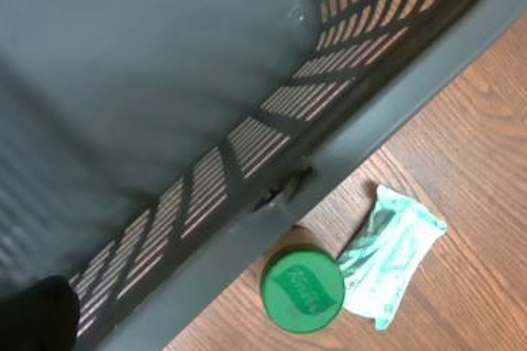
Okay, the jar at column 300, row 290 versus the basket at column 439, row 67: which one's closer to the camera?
The basket

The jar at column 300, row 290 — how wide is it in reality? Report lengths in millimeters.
~66 millimeters

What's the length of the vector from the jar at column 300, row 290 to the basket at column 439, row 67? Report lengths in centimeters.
~24.7 centimeters

